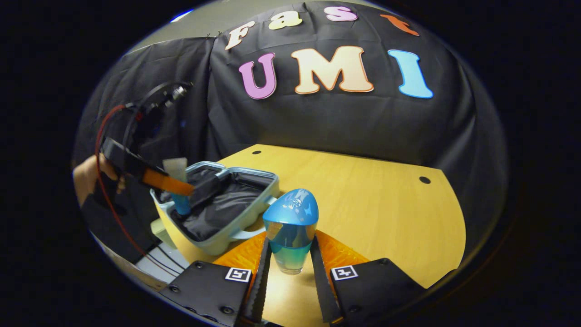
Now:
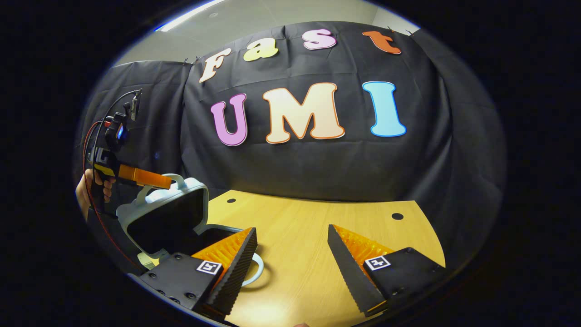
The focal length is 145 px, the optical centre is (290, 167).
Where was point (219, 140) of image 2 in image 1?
[247, 95]
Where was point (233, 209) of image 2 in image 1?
[258, 159]
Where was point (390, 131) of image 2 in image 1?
[417, 93]
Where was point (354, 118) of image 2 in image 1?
[382, 76]
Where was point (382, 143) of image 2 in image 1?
[411, 102]
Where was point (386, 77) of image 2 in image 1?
[410, 49]
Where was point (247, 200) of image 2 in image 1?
[272, 151]
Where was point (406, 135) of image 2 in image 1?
[434, 99]
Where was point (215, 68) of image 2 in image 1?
[240, 37]
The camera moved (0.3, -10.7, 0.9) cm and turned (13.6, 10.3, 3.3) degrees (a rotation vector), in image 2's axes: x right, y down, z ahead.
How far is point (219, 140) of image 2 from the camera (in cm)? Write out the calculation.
In image 1: (247, 95)
Lens distortion: too large to triangulate
Depth by eye ≈ 80.4 cm
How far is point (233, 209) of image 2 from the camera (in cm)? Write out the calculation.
In image 1: (258, 159)
Lens distortion: too large to triangulate
Depth by eye ≈ 68.3 cm
